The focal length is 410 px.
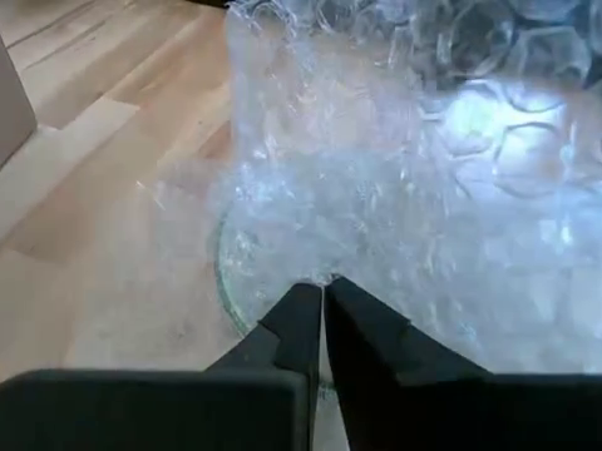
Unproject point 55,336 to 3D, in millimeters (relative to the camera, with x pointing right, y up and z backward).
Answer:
(-120, -54, -191)

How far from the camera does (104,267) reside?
21.9cm

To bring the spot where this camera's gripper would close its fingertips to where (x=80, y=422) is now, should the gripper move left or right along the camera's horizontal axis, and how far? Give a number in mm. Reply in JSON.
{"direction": "left", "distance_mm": 24}

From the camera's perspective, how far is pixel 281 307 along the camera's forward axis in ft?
0.28

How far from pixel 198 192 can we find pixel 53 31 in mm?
262

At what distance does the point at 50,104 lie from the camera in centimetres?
30.5

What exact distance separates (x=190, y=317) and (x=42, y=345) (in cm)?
7.1

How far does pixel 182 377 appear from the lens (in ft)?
0.12

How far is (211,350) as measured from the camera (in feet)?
0.65

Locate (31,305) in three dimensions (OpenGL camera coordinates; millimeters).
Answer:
(-138, -41, -200)

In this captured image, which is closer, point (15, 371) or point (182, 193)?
point (15, 371)

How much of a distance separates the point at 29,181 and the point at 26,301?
0.09 m

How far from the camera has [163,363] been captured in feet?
0.62

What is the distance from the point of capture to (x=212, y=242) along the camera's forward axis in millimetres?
239

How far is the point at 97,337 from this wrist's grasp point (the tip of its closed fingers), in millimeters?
138

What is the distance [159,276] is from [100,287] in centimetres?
3.1

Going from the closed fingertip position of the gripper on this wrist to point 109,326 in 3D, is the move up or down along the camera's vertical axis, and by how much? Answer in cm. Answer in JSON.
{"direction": "down", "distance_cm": 3.1}

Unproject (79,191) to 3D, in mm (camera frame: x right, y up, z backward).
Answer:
(-142, 22, -253)

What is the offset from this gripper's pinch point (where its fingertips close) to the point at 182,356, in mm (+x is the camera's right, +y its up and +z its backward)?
(-62, -44, -83)

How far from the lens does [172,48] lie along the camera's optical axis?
1.243ft

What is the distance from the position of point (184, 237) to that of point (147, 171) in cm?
6.5

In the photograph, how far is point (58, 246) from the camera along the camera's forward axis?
22.4 centimetres

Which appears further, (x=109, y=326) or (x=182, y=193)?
(x=182, y=193)

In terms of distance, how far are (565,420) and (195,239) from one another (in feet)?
0.72

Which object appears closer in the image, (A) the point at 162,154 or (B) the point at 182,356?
(B) the point at 182,356
